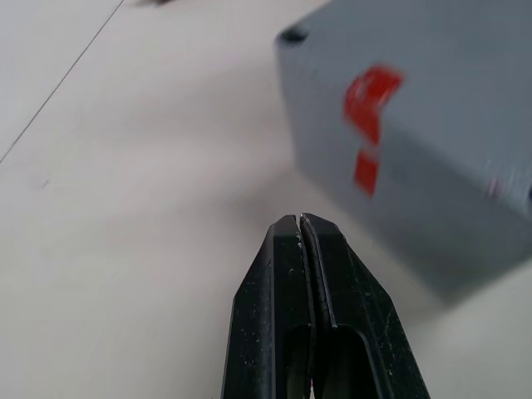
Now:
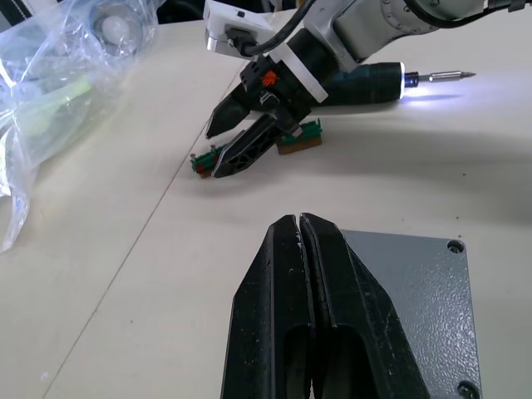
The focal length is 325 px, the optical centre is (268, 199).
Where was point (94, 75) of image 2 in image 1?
out of view
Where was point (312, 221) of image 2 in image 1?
on the gripper
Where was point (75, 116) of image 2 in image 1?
out of view
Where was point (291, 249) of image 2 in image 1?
on the gripper
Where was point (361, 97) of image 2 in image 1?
out of view
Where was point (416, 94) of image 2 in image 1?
out of view
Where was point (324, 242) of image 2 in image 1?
on the gripper
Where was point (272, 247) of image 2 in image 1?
on the gripper
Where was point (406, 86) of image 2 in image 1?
out of view
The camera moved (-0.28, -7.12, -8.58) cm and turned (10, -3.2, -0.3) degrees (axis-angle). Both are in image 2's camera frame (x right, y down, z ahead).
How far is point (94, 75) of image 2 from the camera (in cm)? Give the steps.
In image 1: out of view, so can't triangulate
Estimated depth ≈ 40.9 cm
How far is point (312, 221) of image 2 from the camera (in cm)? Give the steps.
In image 1: it moves with the camera, so can't triangulate
Estimated depth ≈ 8.4 cm
